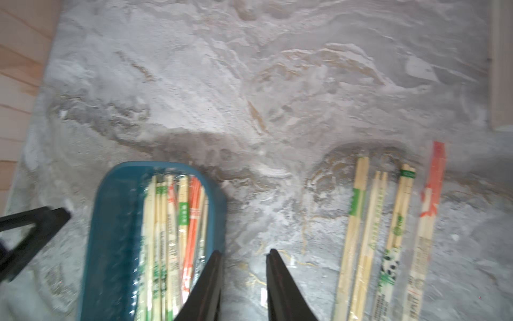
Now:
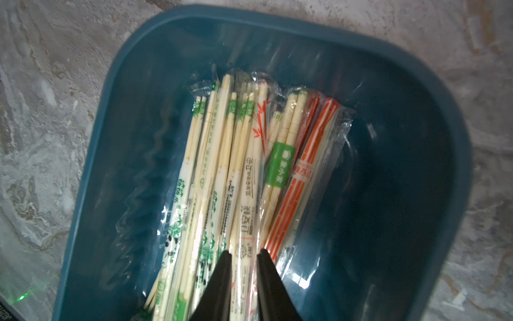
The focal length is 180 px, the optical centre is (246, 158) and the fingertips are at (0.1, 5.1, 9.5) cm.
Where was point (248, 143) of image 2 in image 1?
[166, 206]
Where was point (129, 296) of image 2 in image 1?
out of view
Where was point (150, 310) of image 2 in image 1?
out of view
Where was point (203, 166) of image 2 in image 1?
[149, 224]
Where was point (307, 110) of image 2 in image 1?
[189, 183]
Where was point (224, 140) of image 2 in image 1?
[156, 208]
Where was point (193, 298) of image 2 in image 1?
[154, 307]
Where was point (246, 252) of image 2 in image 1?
[175, 266]
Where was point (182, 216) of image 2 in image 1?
[144, 257]
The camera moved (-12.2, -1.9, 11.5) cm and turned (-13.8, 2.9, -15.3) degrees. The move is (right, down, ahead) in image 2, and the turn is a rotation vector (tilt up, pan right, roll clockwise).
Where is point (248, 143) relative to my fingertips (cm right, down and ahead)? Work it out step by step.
In image 1: (166, 206)
Lens distortion: small
With the camera's turn undone = (166, 206) rotated by (13.8, -2.9, 15.3) degrees = (152, 139)
Disparity in x = 152 - 248 = -96 px
Pixels from centre = 152 - 246 = -94 px
Depth = (focal length * move right - pixels from centre * move ahead) / disparity = (180 * (-12.2) - (-94) * 11.5) / (-96) = (-2196 - (-1081)) / (-96) = -1115 / (-96) = 11.6 cm
Right of the camera = (x - centre x) * depth / focal length = (248 - 246) * 11.6 / 180 = 0.1 cm
Down from the camera = (y - centre y) * depth / focal length = (143 - 158) * 11.6 / 180 = -1.0 cm
Offset = (right, down, depth) - fingertips = (0.1, -1.0, 11.6) - (0.1, 5.1, 9.5) = (0.0, -6.1, 2.1) cm
Would the fingertips close on that exact spot? no
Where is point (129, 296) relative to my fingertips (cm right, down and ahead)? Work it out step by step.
In image 1: out of view, so can't triangulate
Depth by eye ≈ 15.5 cm
Right of the camera ≈ -10.1 cm
Down from the camera ≈ 11.1 cm
Offset = (right, down, depth) - fingertips = (-10.1, 11.1, 15.5) - (0.1, 5.1, 9.5) = (-10.2, 6.0, 6.0) cm
Would the fingertips close on that exact spot? no
